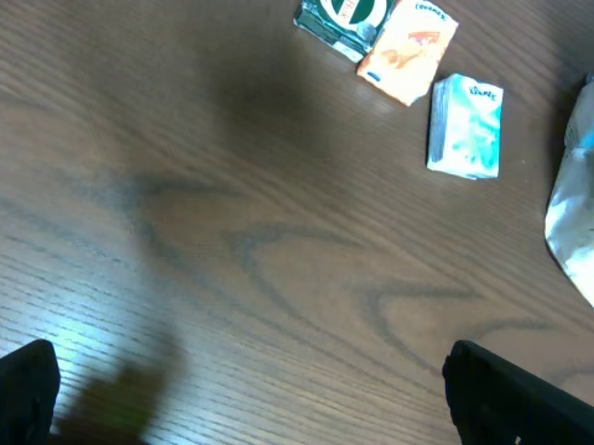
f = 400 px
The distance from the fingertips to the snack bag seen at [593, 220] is thirty-nine centimetres.
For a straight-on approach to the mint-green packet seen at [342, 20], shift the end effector seven centimetres right and eight centimetres up.
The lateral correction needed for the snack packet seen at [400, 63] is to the right.
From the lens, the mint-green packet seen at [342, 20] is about twenty-nine centimetres away.
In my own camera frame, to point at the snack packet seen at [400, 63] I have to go up.
